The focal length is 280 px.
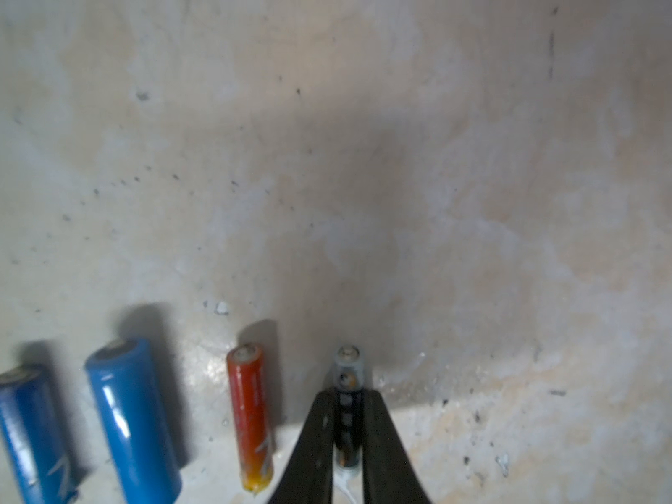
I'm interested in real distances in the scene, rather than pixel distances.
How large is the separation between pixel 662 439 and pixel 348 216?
0.557 feet

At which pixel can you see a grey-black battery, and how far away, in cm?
[347,370], 8.8 cm

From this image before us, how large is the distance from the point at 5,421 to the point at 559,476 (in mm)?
192

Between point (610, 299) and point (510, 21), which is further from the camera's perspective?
point (610, 299)

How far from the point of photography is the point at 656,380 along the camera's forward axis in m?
0.117

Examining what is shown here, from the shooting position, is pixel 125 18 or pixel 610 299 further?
pixel 610 299

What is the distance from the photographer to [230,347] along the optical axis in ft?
0.286

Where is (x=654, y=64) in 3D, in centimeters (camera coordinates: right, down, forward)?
(9.9, -5.4, 8.7)

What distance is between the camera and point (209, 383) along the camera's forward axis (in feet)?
0.291

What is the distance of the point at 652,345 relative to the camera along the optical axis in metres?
0.112

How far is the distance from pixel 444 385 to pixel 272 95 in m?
0.103

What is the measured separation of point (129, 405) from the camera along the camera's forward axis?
74mm

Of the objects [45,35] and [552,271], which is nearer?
[45,35]

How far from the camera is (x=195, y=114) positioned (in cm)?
7.2

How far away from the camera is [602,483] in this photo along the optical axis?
126 millimetres

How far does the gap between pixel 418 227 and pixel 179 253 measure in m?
0.070

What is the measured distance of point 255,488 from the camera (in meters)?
0.088

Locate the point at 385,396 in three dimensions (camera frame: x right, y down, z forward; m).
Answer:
(0.017, 0.047, 0.099)
